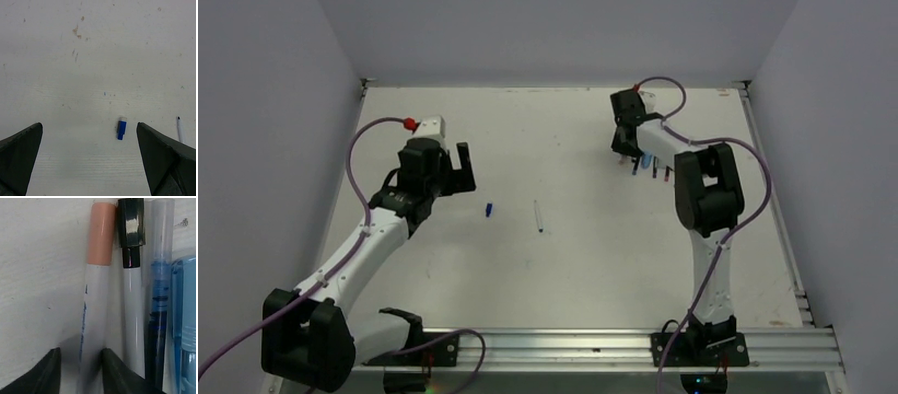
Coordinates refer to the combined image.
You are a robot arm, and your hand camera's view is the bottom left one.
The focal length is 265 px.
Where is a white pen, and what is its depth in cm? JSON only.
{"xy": [89, 320], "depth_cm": 13.6}
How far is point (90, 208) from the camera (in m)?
0.14
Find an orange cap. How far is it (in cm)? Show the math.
Location: (99, 232)
Edges: (98, 265), (104, 202)
Size in the image = √((104 - 98)² + (265 - 202)²) = 63 px
Actual size ≈ 3.0 cm
Depth = focal length · actual size / size in the image = 265 · 3.0 / 63 = 12.6 cm
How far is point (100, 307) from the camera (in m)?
0.14
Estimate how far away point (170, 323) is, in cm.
14.3
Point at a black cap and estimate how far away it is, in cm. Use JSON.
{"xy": [131, 223], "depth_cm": 12.6}
